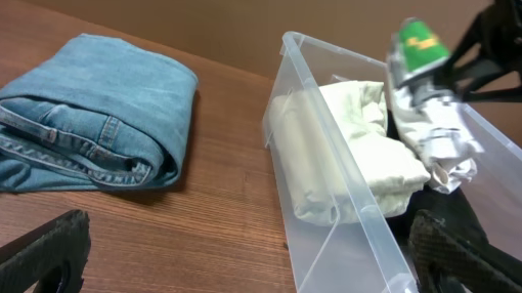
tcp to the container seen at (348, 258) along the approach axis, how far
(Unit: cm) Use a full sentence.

Counting only the direction the gripper points, the container is ahead of the jaw tips by 7.9 cm.

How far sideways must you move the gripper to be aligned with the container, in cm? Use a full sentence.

Centering the tool tip on the container calls for a sideways translation of 6.2 cm right.

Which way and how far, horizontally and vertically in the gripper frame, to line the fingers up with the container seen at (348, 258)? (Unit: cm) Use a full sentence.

Aligning the claw with the container seen at (348, 258) in the tool frame takes 6.2 cm right and 10.9 cm down.

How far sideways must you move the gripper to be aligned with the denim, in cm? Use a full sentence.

The sideways correction needed to align the end effector with the denim is 14.4 cm left.

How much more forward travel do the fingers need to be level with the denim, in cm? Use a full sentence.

Moving straight along its axis, the tool tip reaches the level of the denim after 17.3 cm.

